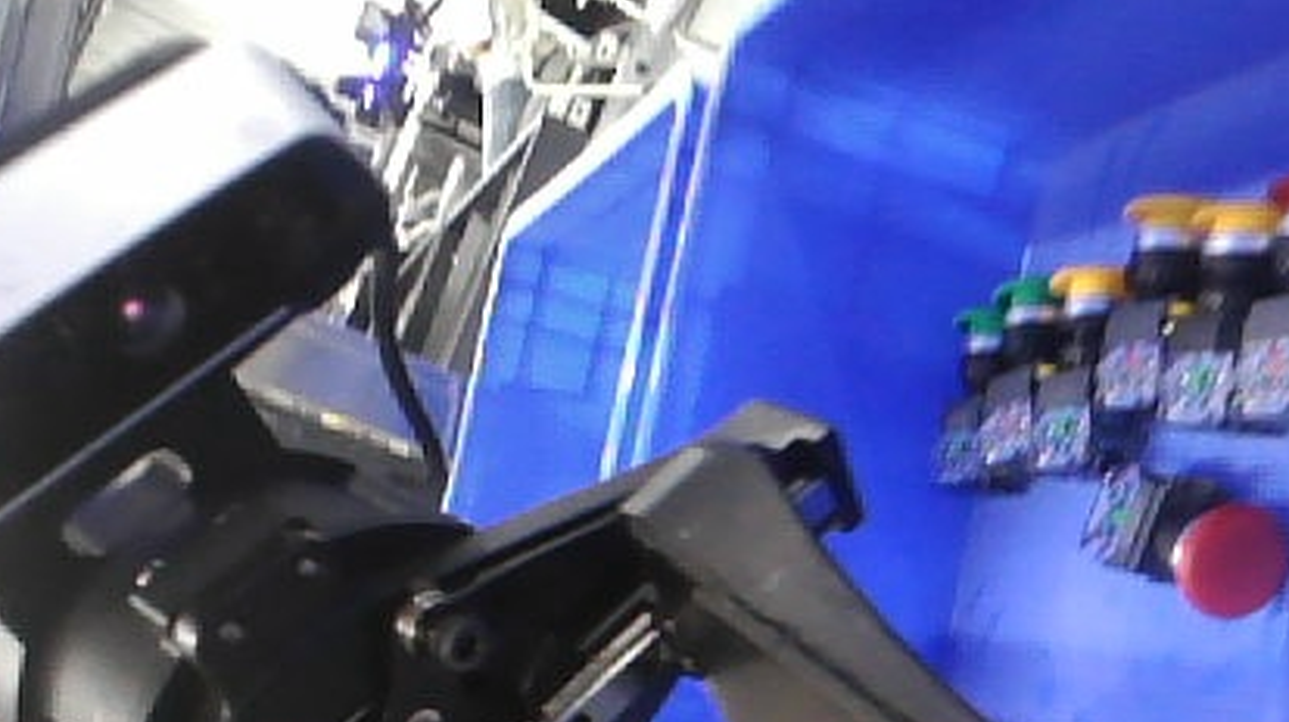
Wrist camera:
Imagine arms parked at each side of the frame. Which arm, left or right, would need to stretch more to reach the red button near (1234, 552)?
left

If the wrist turned the camera away from the red button near (1234, 552), would it be turning left or right?
left

